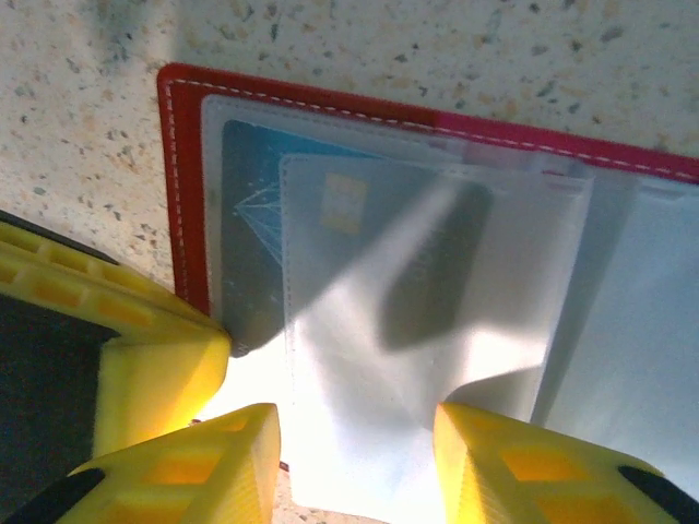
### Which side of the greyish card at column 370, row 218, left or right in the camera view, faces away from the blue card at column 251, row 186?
right

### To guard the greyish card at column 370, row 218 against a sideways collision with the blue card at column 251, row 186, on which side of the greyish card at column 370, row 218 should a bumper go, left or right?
left

